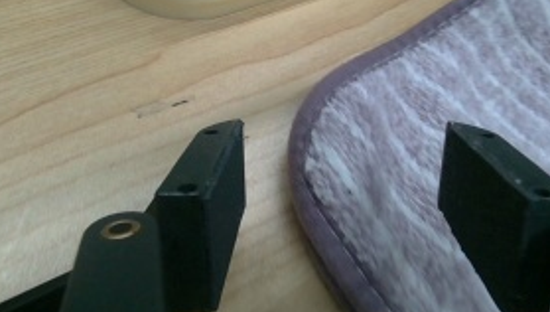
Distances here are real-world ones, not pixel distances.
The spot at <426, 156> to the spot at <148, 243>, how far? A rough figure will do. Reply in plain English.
Just about 4 inches.
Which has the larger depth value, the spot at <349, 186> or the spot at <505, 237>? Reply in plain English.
The spot at <349, 186> is the more distant one.
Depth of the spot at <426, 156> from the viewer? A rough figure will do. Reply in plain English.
Around 6 inches.
